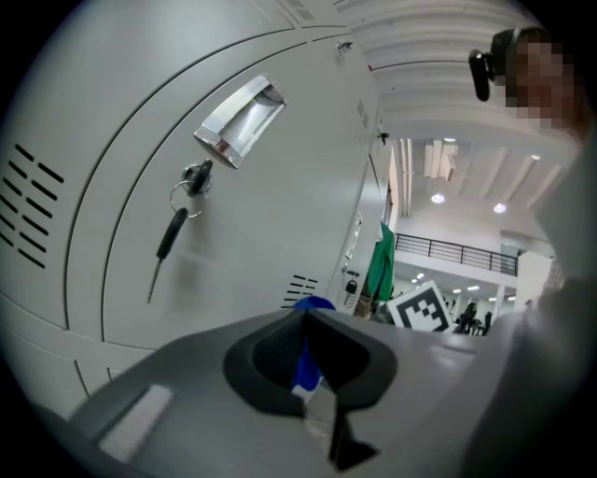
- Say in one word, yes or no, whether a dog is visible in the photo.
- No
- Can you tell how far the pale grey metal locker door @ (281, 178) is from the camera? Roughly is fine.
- 5 inches
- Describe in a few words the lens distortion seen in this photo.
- Strong fisheye curvature with dark corners
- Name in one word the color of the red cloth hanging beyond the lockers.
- Green
